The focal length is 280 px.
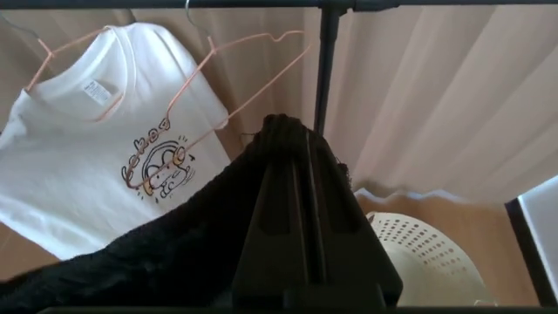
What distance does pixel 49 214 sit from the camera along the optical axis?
0.507 meters

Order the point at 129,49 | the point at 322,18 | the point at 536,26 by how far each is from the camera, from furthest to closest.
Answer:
the point at 536,26 → the point at 129,49 → the point at 322,18

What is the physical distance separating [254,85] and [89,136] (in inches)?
17.30

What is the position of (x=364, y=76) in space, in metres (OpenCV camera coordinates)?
(0.237, -0.226, 0.785)

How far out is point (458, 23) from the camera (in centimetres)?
62.6

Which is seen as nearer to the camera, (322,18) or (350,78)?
(322,18)

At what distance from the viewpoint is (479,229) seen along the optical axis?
1.377 meters

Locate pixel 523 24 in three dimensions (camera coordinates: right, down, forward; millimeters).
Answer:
(530, -291, 616)

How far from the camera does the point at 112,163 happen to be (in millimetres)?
601

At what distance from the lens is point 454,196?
1408mm

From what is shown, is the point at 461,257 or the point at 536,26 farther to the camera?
the point at 461,257

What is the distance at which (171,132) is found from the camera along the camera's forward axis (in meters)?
0.720

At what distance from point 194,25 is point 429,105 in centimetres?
69.2

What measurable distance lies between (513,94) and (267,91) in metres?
0.693

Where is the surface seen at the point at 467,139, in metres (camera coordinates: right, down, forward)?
(0.659, -0.069, 0.994)

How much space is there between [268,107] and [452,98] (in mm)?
535

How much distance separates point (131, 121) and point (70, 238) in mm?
260

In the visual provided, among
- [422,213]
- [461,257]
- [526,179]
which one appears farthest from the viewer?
[422,213]

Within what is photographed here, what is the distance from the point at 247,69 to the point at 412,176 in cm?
90.0

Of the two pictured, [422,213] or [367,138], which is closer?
[367,138]

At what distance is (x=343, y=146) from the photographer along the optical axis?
1.095m

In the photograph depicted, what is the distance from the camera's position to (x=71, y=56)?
19.15 inches

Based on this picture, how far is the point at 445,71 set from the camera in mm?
739
